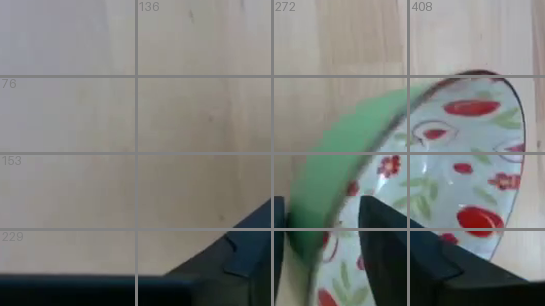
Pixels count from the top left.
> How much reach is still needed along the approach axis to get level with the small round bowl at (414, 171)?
4.8 cm
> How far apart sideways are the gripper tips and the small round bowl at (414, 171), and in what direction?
4.7 cm to the right
